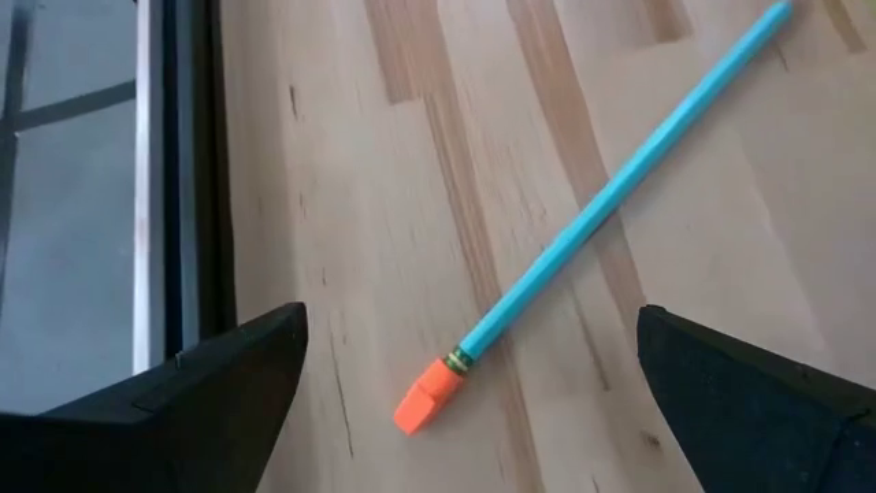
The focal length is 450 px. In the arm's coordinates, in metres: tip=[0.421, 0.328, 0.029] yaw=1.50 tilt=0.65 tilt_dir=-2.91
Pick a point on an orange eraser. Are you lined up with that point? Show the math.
Orange eraser: at (429, 396)
Going straight down, the gripper lands at: (496, 337)
Error right in the picture: about -0.022 m
Error up in the picture: about -0.018 m
Picture right, in the arm's axes = (cos(yaw), sin(yaw)) = (cos(1.50), sin(1.50)) = (0.071, 0.997)
Picture up, in the arm's axes = (-sin(yaw), cos(yaw)) = (-0.997, 0.071)
Move = error right * picture right + error up * picture up = -0.022 * (0.071, 0.997) + (-0.018) * (-0.997, 0.071) = (0.016, -0.023) m
Goal = tip + move = (0.421, 0.328) + (0.016, -0.023) = (0.437, 0.305) m
Length of the move = sqrt(0.016^2 + (-0.023)^2) = 0.028 m
Lined up (within 0.02 m)? 0.028 >= 0.02, so no
